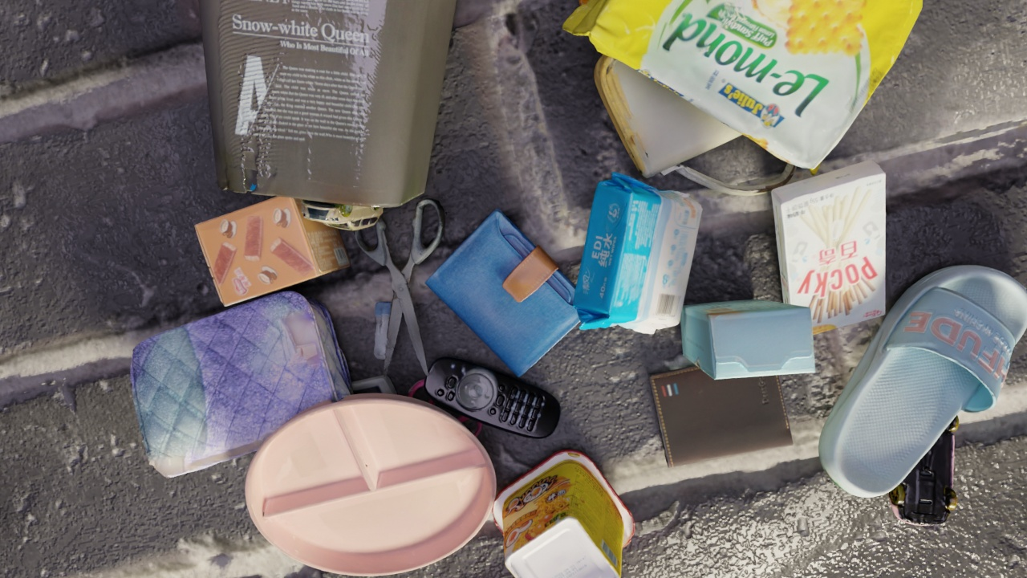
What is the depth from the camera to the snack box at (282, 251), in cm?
68.0
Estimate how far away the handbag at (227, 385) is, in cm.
70.2
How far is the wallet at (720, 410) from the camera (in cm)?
70.7
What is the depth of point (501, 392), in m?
0.702
